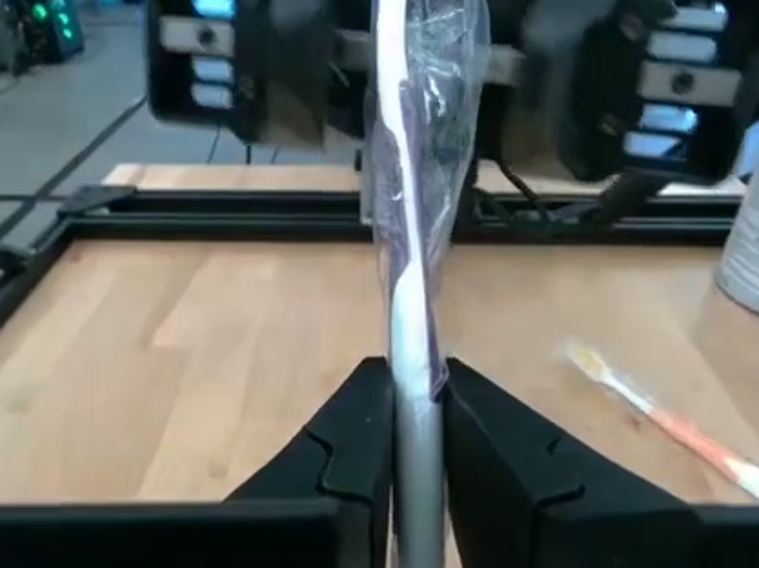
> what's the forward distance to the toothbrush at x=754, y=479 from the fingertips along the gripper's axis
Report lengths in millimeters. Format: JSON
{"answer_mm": 177}
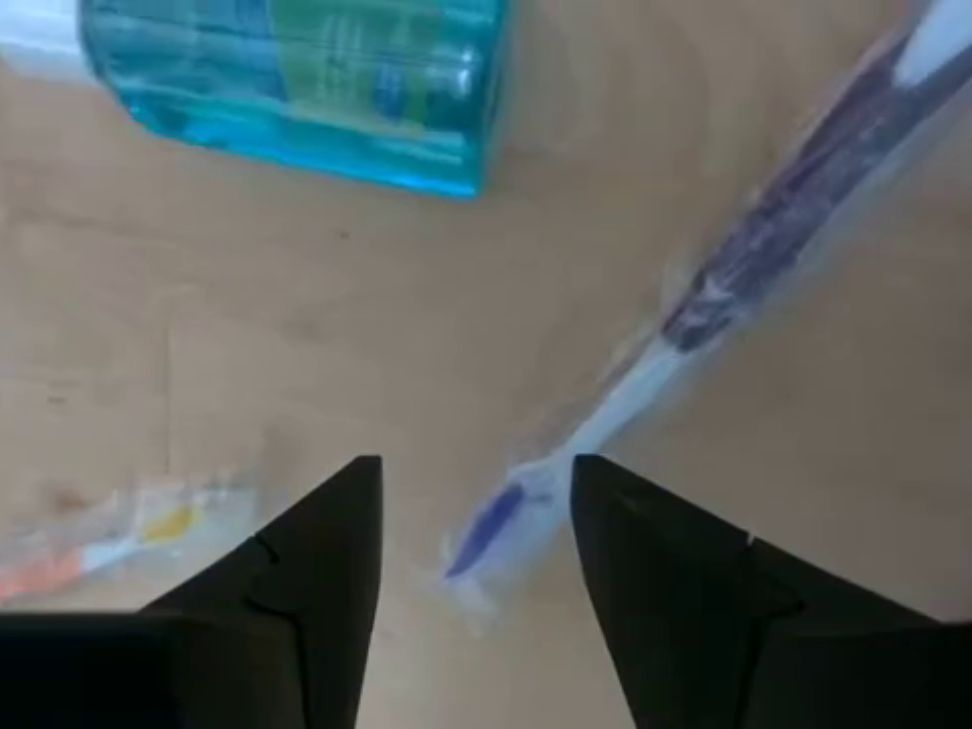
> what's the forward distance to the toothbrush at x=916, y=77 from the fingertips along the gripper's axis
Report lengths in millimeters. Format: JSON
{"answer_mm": 13}
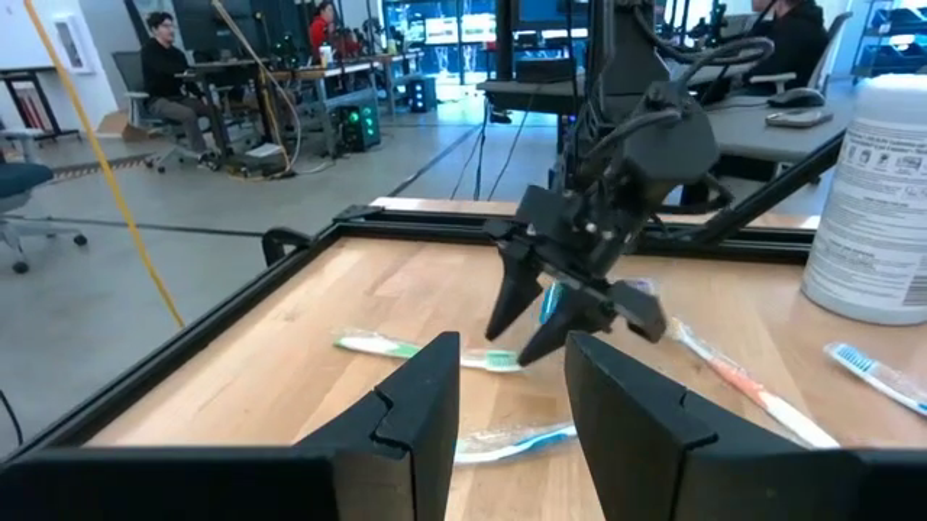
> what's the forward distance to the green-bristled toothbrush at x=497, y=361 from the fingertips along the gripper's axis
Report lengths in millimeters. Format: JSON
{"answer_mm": 266}
